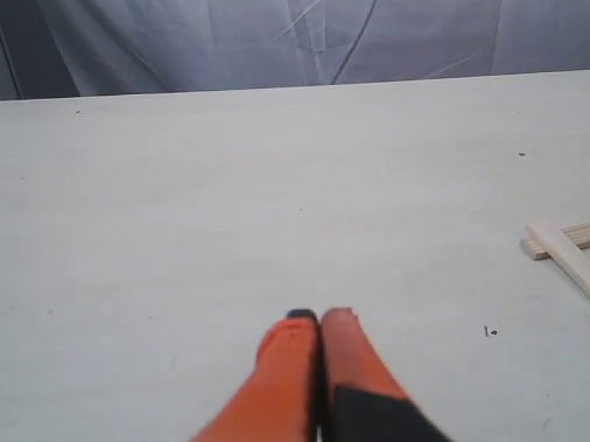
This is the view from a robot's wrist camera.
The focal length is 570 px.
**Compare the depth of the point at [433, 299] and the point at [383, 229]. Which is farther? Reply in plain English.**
Of the point at [433, 299] and the point at [383, 229], the more remote from the camera is the point at [383, 229].

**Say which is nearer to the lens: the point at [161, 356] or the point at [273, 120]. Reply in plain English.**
Of the two, the point at [161, 356] and the point at [273, 120], the one nearest the camera is the point at [161, 356].

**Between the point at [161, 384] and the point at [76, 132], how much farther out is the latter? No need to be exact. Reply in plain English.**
The point at [76, 132] is more remote from the camera than the point at [161, 384] by 256 mm.

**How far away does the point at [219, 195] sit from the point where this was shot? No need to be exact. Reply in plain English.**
From the viewpoint of this photo, the point at [219, 195] is 489 mm away.

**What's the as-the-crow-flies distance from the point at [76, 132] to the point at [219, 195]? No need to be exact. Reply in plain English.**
Measured in 3D, the distance from the point at [76, 132] to the point at [219, 195] is 198 mm.

